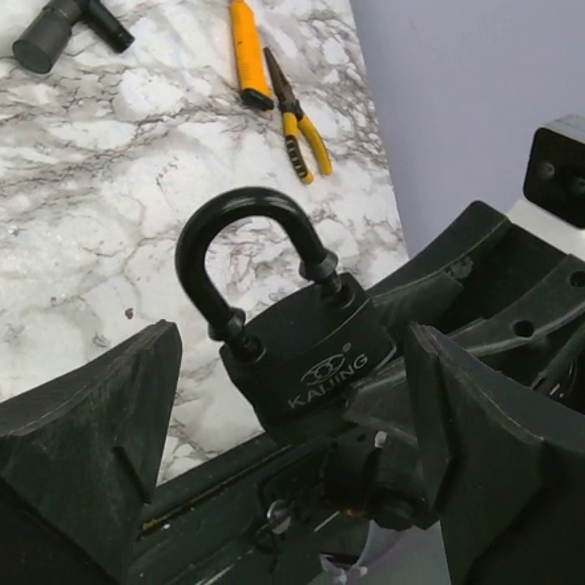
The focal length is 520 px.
How wide does the black padlock measure? (Unit: centimeters) -> 4.8
Find the depth of the pliers. (Unit: centimeters) -> 60.4
I want the one farther from the camera, the black padlock or the shackle. -> black padlock
